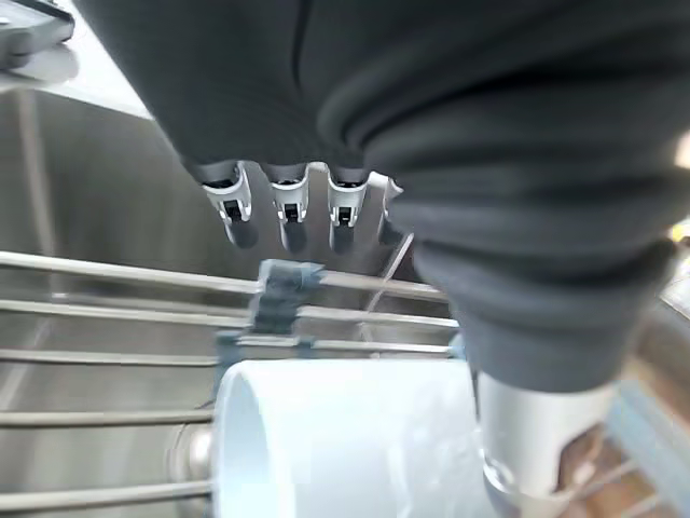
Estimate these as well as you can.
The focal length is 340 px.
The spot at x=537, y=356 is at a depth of 6.3 centimeters.
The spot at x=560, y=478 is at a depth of 8.3 centimeters.
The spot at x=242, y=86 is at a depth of 6.7 centimeters.
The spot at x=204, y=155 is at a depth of 9.5 centimeters.
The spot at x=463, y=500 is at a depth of 11.9 centimeters.
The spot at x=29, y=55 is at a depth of 24.4 centimeters.
